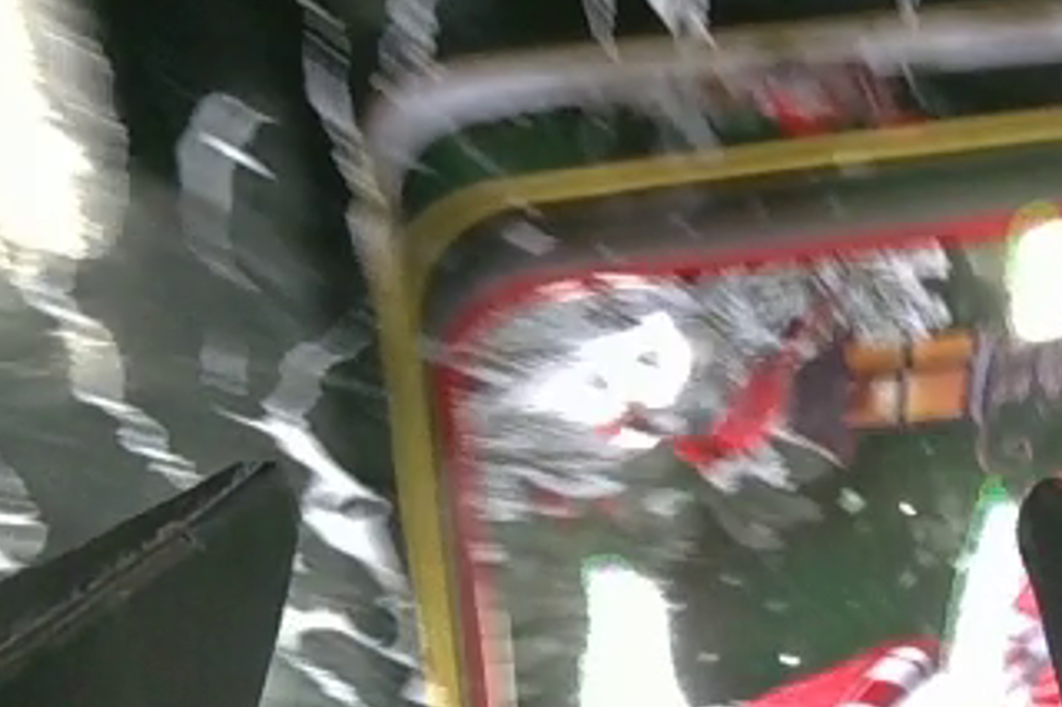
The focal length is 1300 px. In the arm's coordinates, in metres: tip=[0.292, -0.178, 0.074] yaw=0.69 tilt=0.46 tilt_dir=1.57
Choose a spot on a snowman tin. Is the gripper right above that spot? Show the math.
Snowman tin: at (735, 396)
Spot straight below the gripper: (648, 480)
Gap right in the image ≈ 0.010 m
Gap up in the image ≈ 0.010 m
Image right, in the arm's axes = (cos(yaw), sin(yaw)) = (cos(0.69), sin(0.69)) = (0.771, 0.637)
Image up, in the arm's axes = (-sin(yaw), cos(yaw)) = (-0.637, 0.771)
Move = gap right · image right + gap up · image up = 0.010 · (0.771, 0.637) + 0.010 · (-0.637, 0.771) = (0.001, 0.014) m
New position = tip + move = (0.292, -0.178) + (0.001, 0.014) = (0.293, -0.164) m
Length of the move = √(0.001² + 0.014²) = 0.014 m
Lined up (within 0.02 m)? 0.014 < 0.02, so yes
